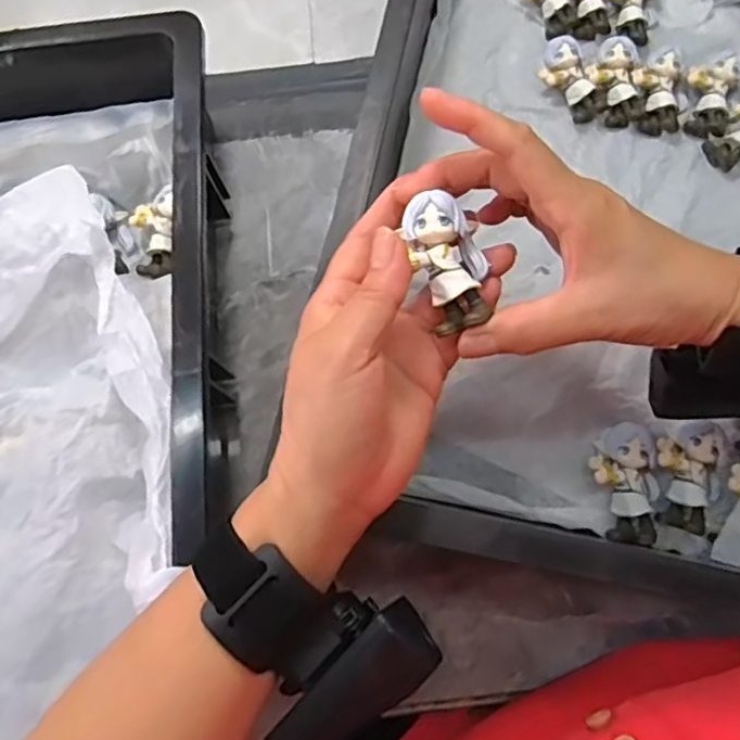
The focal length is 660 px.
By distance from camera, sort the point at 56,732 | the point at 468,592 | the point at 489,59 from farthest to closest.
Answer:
the point at 489,59
the point at 468,592
the point at 56,732

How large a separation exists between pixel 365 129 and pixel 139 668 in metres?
0.267

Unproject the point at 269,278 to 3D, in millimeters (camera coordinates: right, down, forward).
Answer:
(-65, -62, 438)

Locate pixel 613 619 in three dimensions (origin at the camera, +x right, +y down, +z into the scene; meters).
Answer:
(0.136, 0.135, 0.384)

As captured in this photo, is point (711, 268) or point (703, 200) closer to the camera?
point (711, 268)

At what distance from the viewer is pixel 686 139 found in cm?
43.6

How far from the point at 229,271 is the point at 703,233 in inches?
12.27

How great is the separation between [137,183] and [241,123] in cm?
9.0

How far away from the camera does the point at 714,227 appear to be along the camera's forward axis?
0.413 metres

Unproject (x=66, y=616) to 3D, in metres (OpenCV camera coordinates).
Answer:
(-0.148, 0.118, 0.357)

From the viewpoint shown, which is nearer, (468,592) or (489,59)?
(468,592)

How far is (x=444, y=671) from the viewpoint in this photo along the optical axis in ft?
1.277

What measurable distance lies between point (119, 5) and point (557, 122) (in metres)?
0.349

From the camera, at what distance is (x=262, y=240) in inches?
17.46

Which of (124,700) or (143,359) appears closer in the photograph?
(124,700)

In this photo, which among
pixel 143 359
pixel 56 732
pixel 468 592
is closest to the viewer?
pixel 56 732

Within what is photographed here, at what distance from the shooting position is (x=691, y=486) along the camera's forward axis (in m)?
0.368

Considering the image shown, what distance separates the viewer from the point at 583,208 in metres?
0.260

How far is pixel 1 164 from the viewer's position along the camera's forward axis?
1.369 feet

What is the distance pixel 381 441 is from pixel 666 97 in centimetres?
32.7

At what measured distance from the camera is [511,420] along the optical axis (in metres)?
0.399

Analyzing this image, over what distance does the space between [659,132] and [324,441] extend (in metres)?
0.343

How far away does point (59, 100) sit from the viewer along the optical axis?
0.457 metres
